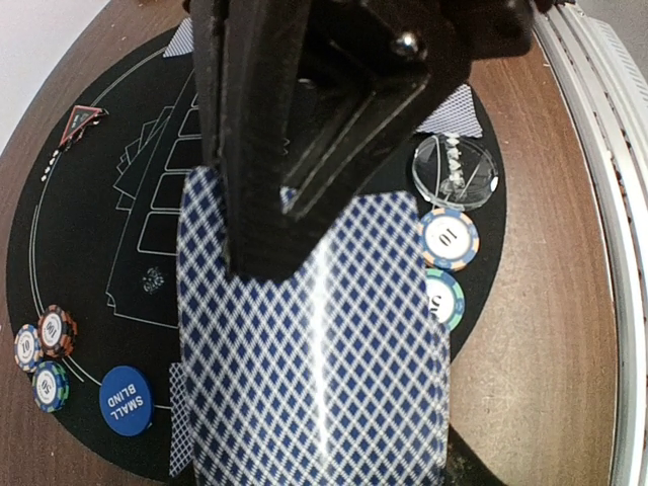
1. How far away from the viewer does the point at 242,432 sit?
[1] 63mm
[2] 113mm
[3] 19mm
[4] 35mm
[1] 63mm
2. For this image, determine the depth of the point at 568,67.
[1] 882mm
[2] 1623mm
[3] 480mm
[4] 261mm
[4] 261mm
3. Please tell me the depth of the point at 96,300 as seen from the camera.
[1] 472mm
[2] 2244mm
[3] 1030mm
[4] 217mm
[4] 217mm
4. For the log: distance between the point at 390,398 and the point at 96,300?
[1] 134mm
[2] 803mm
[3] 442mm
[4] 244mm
[4] 244mm
